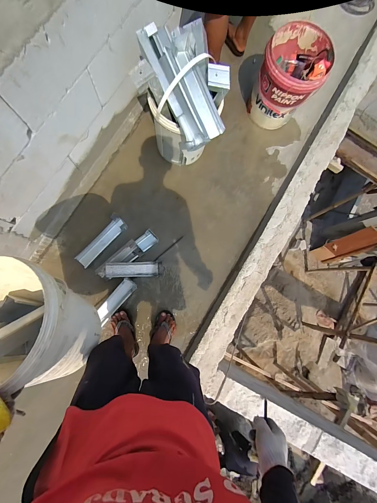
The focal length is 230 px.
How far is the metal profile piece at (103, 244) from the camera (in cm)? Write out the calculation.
Opposite edges: (122, 219), (78, 262)
Actual size ≈ 31.4 cm
Size in the image = √((122 - 78)² + (262 - 219)²) = 62 px
Distance = focal length · actual size / size in the image = 230 · 31.4 / 62 = 116.5 cm
